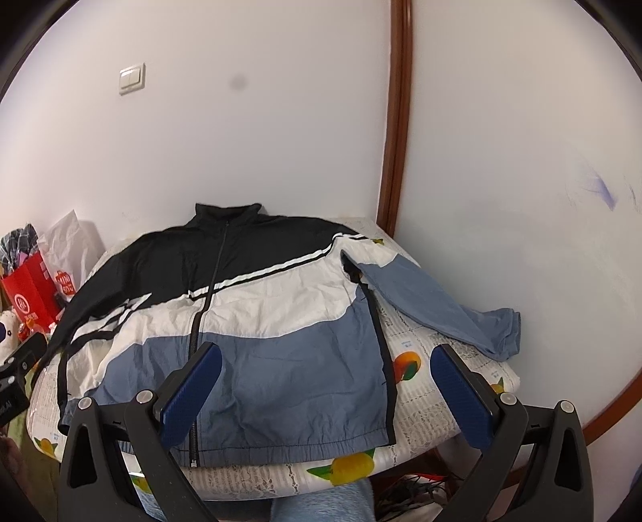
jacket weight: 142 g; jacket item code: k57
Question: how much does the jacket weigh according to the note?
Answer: the jacket weighs 142 g.

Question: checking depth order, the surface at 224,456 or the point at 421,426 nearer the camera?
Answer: the surface at 224,456

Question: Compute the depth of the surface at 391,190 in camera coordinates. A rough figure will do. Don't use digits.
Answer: seventy-eight centimetres

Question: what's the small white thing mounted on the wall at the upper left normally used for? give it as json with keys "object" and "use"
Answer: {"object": "light switch", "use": "turning lights on and off"}

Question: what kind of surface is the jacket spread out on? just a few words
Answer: a table with a fruit-and-text print cover

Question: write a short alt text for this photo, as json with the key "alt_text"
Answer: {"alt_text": "a black, white and blue zip-up jacket laid out on a fruit-print cover, with dark gripper arms in the foreground"}

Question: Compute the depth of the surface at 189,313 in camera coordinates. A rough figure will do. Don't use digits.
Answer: thirty-six centimetres

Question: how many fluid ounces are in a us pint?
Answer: there are 16 us fluid ounces in a us pint.

